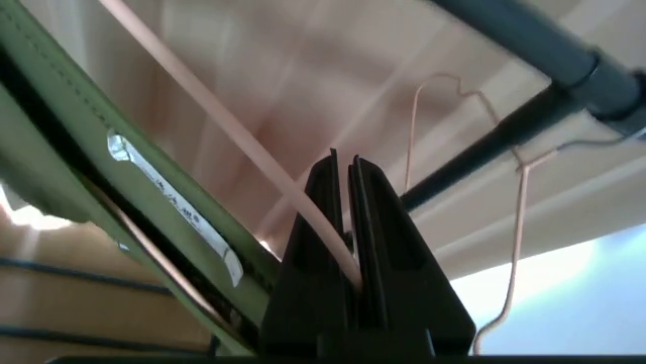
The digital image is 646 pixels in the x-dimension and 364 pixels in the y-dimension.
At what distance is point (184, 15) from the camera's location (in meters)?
0.45

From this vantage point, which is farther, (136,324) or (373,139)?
(136,324)

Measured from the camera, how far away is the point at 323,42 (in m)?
0.48

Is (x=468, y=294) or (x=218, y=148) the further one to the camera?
(x=468, y=294)

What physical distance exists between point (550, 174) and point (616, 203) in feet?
0.57

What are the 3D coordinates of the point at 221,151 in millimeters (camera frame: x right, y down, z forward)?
(-221, -72, 722)

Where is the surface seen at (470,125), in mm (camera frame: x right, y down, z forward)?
(296, -115, 652)

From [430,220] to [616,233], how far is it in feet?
1.48

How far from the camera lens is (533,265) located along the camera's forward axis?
963 millimetres

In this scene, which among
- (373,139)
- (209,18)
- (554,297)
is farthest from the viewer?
(554,297)

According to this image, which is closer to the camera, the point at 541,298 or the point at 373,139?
the point at 373,139

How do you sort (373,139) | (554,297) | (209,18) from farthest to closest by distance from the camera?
1. (554,297)
2. (373,139)
3. (209,18)

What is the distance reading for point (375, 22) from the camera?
1.494 ft

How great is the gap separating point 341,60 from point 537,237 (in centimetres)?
79.8

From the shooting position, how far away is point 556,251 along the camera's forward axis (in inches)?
36.14

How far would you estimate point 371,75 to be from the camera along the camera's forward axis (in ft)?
1.76

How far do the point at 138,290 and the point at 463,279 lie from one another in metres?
1.08

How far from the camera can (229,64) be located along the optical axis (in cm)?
52.2

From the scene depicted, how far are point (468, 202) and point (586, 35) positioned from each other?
505 millimetres

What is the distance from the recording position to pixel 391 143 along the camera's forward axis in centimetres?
69.2

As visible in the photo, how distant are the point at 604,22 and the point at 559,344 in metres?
0.81

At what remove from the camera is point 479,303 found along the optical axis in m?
1.10

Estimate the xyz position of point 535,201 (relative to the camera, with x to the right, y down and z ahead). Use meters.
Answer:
(0.542, 0.045, 0.830)
